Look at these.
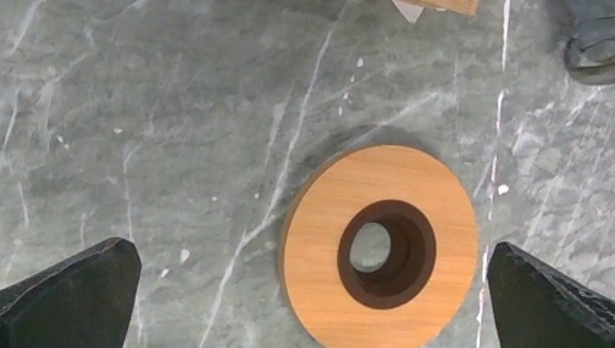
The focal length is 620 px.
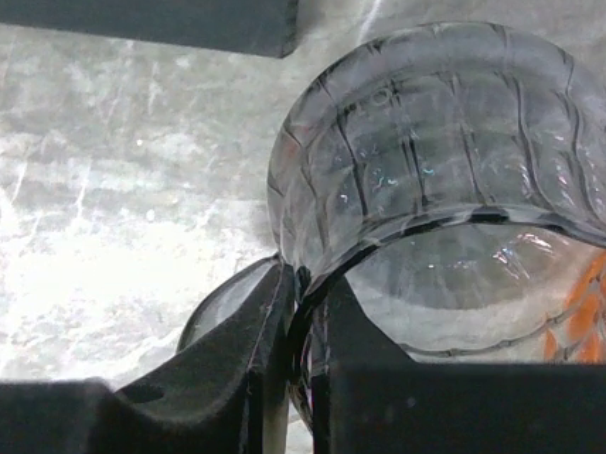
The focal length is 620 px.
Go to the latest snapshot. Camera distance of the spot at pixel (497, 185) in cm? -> 13
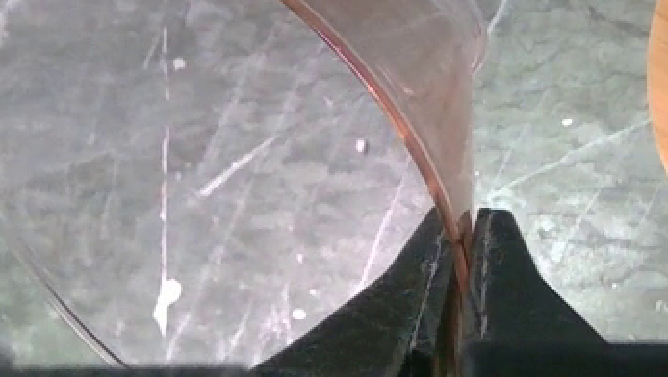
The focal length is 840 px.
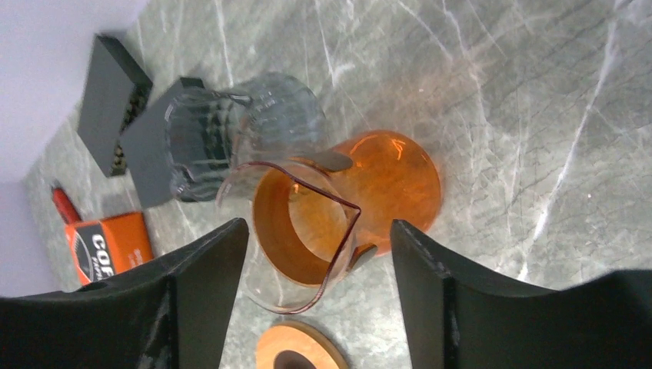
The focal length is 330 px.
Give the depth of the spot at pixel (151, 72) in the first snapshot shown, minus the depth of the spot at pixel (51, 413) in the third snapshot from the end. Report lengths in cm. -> 28
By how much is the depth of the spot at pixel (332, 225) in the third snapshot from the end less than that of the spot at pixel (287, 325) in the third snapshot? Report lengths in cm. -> 5
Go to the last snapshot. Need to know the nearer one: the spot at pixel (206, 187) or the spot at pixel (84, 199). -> spot at pixel (206, 187)
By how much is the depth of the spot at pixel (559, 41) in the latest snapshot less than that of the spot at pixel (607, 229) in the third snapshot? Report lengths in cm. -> 16
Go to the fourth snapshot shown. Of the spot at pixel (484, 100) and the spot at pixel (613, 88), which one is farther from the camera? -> spot at pixel (484, 100)
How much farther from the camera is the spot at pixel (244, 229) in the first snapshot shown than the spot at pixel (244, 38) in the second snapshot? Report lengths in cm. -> 16
